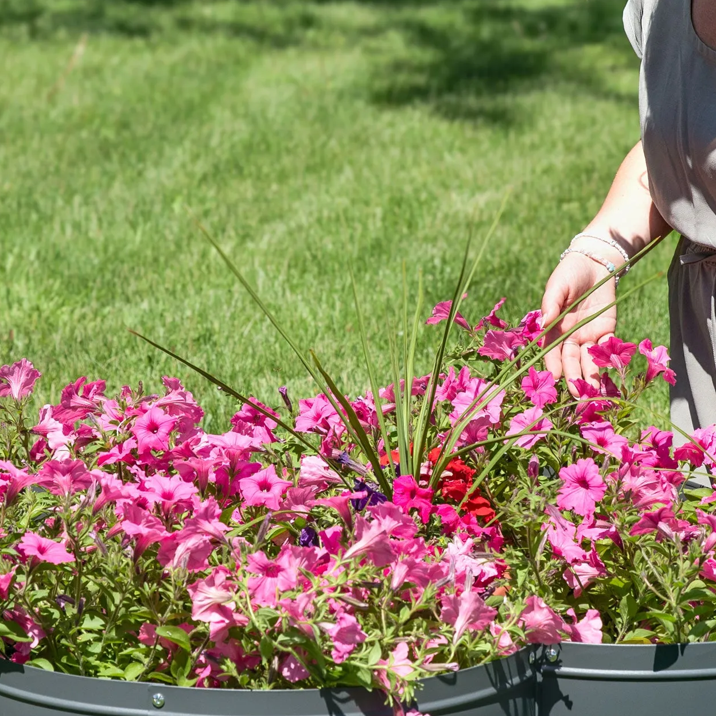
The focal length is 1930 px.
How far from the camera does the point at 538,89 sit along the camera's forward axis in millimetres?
7827

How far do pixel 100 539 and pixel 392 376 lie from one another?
1.04 m

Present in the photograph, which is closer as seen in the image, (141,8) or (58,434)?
(58,434)

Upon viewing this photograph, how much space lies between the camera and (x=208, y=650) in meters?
2.36

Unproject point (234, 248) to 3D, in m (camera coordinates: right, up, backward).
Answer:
(-0.36, 0.32, -5.56)

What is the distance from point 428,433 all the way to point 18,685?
70 centimetres

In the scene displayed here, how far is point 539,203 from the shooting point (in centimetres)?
612

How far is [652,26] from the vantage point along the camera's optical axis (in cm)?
319

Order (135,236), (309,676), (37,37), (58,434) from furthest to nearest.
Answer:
(37,37), (135,236), (58,434), (309,676)

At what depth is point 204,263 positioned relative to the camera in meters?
5.45

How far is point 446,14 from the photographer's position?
30.3ft

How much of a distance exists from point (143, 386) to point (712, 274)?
1.65 meters

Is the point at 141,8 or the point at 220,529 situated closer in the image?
the point at 220,529

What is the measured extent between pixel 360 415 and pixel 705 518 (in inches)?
21.6

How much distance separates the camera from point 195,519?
2396mm

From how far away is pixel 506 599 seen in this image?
7.97 ft

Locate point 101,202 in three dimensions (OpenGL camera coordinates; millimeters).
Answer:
(-806, 487, -6057)

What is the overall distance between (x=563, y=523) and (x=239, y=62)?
5.98m

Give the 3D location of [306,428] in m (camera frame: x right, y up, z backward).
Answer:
(-0.08, -0.10, -2.87)

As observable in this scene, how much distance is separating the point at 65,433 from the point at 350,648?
2.34ft

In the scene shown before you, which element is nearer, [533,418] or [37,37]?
[533,418]

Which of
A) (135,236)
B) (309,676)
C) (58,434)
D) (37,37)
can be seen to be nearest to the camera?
(309,676)

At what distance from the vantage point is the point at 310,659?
2279 mm
